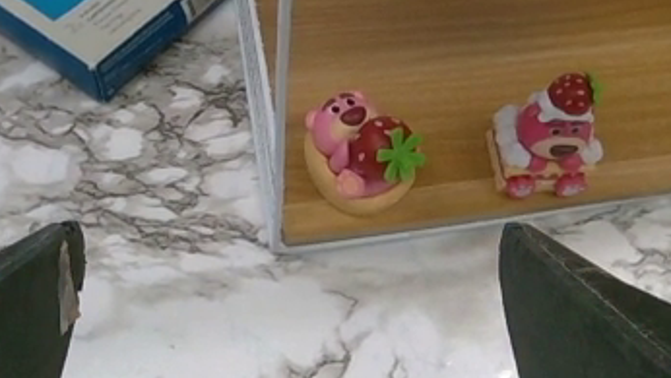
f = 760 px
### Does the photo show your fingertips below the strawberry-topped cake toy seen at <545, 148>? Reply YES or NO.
YES.

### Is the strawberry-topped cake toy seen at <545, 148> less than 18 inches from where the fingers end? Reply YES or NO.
YES.

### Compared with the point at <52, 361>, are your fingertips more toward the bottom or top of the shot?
Top.

